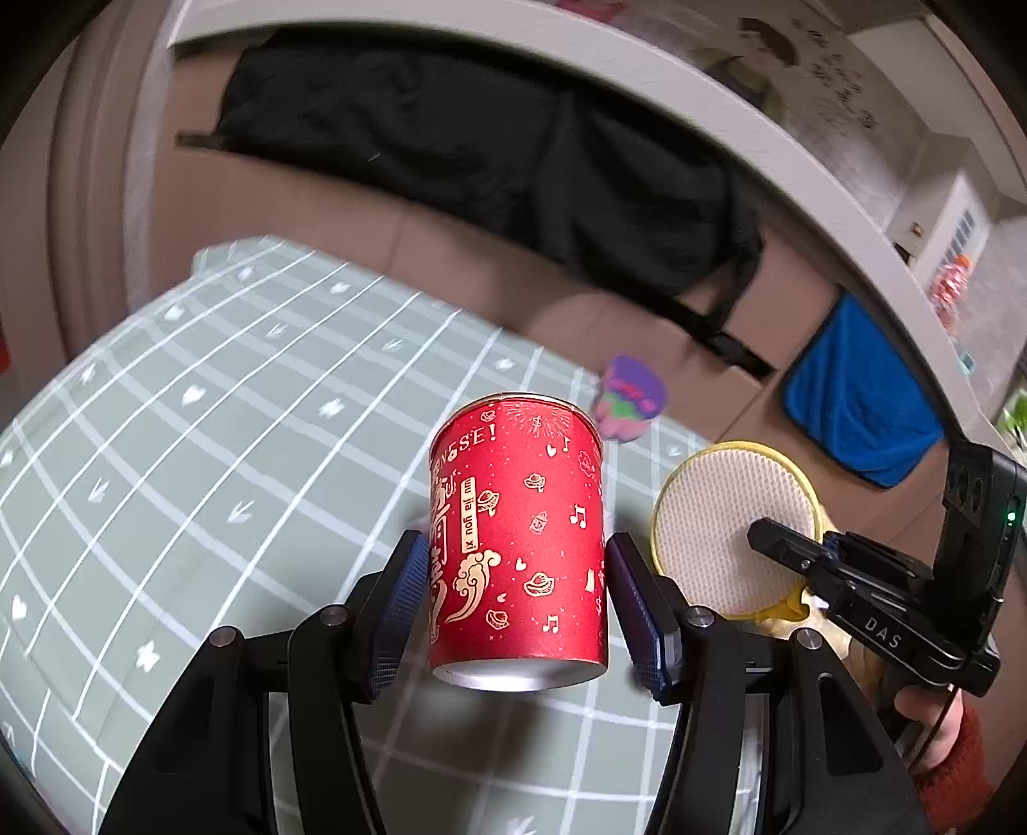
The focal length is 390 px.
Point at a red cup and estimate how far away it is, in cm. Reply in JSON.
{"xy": [515, 581], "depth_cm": 9.1}
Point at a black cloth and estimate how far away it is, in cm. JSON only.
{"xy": [551, 160], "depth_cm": 27.5}
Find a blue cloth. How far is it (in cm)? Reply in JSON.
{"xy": [854, 395], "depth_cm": 35.4}
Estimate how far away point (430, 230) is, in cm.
36.0
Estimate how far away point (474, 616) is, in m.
0.088
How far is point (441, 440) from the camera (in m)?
0.128
